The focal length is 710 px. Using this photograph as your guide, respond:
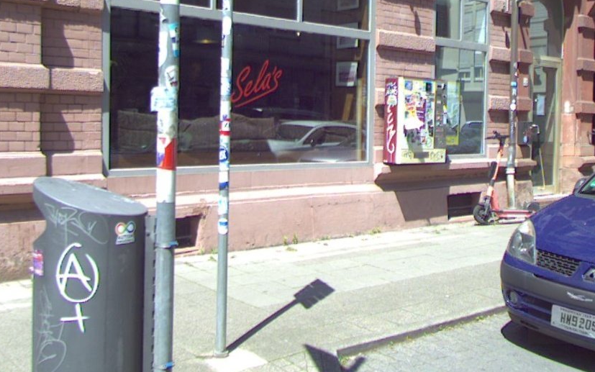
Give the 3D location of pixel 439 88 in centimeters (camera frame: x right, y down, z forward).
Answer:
(189, -124, 944)

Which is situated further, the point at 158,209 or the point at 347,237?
the point at 347,237

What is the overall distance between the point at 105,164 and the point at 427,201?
4.43 metres

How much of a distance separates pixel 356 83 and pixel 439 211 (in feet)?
6.74

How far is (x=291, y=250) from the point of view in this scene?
744 centimetres

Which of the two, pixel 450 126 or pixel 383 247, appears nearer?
pixel 383 247

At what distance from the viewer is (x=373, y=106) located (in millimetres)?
8666

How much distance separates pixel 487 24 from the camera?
1015 centimetres

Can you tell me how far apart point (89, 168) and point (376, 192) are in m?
3.68

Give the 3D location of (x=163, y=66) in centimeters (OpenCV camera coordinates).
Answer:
(-237, -204, 1258)

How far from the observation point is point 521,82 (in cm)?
1058

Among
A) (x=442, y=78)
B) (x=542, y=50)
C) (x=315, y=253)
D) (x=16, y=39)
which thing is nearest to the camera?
(x=16, y=39)

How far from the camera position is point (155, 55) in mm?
12787

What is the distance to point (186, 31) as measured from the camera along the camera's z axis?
10.6 metres

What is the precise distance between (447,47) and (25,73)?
6.59 m

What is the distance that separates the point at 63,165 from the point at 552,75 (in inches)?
339

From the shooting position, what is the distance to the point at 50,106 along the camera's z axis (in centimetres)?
607

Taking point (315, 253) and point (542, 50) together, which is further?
point (542, 50)

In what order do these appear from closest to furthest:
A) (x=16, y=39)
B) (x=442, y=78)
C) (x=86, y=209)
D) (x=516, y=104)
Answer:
(x=16, y=39), (x=86, y=209), (x=442, y=78), (x=516, y=104)

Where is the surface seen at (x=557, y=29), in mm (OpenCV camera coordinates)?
(4423, -2562, 12039)

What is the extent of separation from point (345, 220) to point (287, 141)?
45.9 inches

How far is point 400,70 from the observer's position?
29.5 ft

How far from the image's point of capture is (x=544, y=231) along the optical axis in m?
4.60
